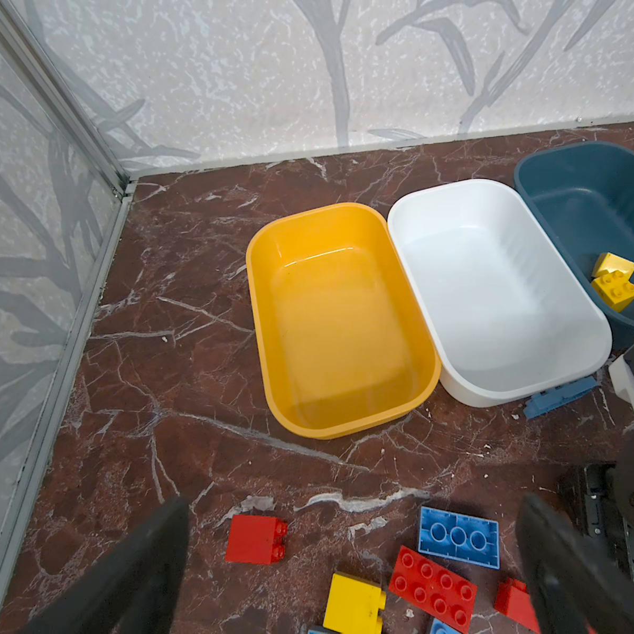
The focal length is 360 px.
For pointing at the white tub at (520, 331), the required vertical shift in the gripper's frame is down.
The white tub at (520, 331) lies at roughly 40.0 cm from the camera.
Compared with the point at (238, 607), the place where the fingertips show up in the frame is higher.
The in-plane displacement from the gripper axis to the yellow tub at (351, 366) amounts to 0.4 cm to the right and 13.4 cm down.
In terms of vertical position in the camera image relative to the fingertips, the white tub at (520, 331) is further up.
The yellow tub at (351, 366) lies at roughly 39.1 cm from the camera.
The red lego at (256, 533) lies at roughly 29.7 cm from the camera.
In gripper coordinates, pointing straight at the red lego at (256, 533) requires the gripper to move down.
